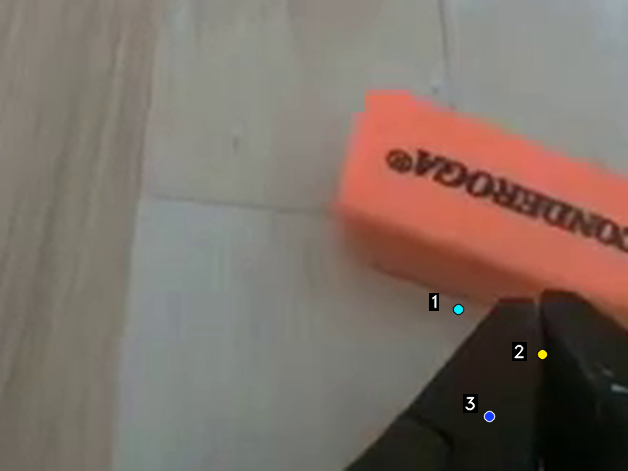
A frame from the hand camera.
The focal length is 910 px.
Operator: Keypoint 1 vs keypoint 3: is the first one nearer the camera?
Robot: No
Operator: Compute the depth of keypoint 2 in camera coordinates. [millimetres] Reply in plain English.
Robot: I'd say 88 mm.
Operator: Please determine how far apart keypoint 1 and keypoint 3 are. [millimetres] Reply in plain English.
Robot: About 86 mm apart.
